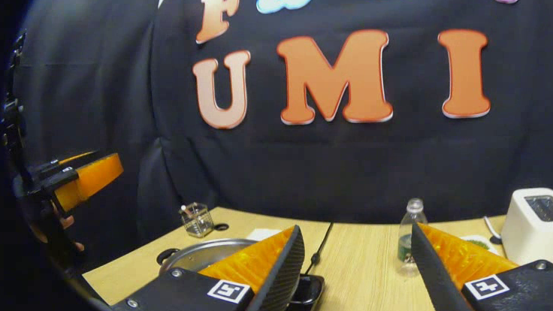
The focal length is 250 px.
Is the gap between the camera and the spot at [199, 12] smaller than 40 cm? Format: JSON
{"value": false}

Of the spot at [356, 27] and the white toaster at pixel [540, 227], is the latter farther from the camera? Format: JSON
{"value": false}

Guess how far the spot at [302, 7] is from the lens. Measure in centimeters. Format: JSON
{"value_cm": 61.1}

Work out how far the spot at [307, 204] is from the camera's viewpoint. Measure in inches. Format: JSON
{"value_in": 32.8}

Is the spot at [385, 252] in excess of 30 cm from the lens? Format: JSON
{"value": true}

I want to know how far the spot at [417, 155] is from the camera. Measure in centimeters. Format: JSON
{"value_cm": 61.2}

